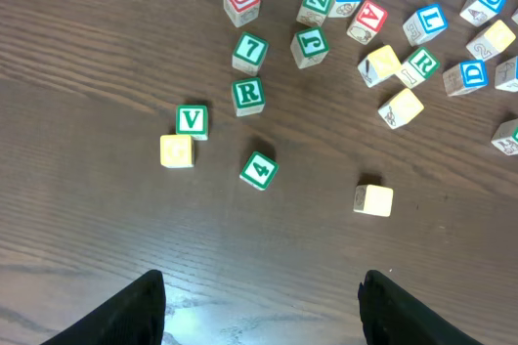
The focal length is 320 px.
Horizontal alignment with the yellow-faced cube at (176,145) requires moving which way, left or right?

Left

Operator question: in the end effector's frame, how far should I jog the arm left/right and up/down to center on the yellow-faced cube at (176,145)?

3.3 in to the left; 1.6 in down

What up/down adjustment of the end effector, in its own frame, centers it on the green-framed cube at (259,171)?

2.6 in down

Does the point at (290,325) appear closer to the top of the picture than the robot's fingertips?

No

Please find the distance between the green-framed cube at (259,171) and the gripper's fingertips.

9.2 in

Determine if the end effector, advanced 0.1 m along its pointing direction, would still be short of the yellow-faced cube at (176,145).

Yes

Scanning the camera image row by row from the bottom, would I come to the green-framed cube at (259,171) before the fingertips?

No

